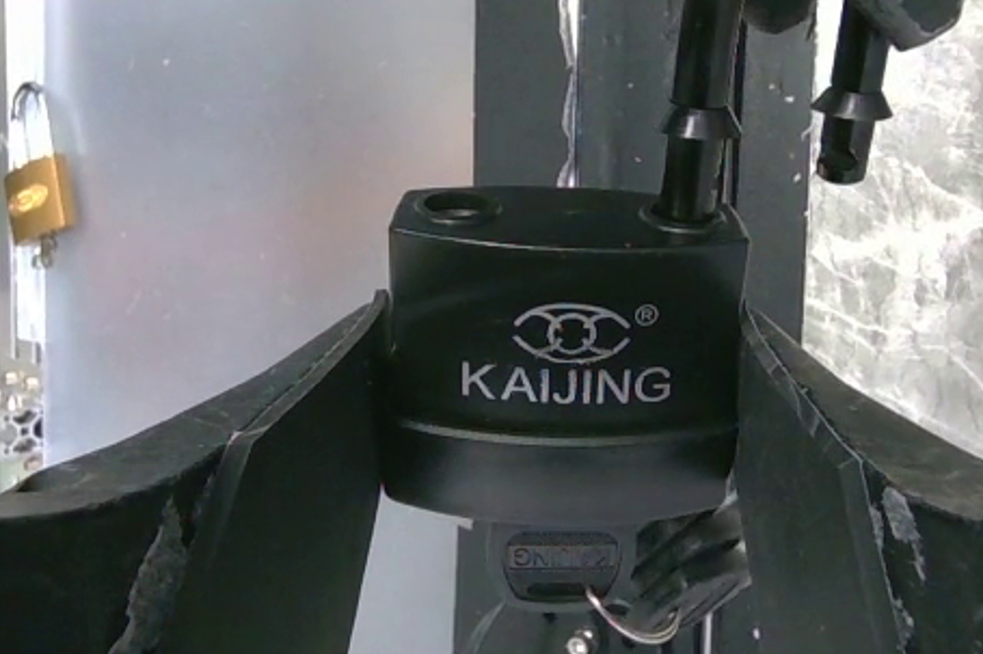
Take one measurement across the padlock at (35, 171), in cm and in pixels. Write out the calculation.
Real size ≈ 11.5 cm
Edge pixels: (21, 87), (48, 247)
Size in pixels = sqrt((48 - 21)^2 + (247 - 87)^2) = 162 px
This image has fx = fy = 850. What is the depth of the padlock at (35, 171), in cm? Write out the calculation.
Distance = focal length * real size / size in pixels = 850 * 11.5 / 162 = 60.3 cm
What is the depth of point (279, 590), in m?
0.094
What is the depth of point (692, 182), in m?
0.122
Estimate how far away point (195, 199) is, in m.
0.506
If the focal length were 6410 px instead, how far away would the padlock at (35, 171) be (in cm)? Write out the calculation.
Distance = focal length * real size / size in pixels = 6410 * 11.5 / 162 = 455.0 cm
